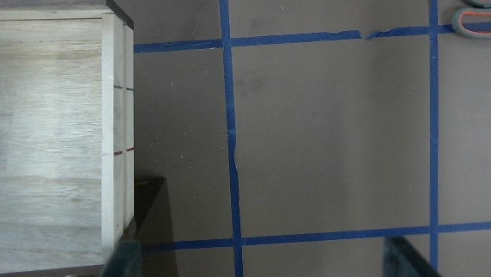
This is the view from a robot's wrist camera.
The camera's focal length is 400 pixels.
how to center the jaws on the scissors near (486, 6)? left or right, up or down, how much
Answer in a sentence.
Lining the jaws up with the scissors near (486, 6) requires a translation of 27.3 centimeters right and 13.4 centimeters up.
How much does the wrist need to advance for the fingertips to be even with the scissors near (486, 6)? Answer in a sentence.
The scissors near (486, 6) lie ahead of the gripper tips, along the gripper axis, by 30.3 centimeters.
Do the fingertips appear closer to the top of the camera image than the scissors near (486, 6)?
No.
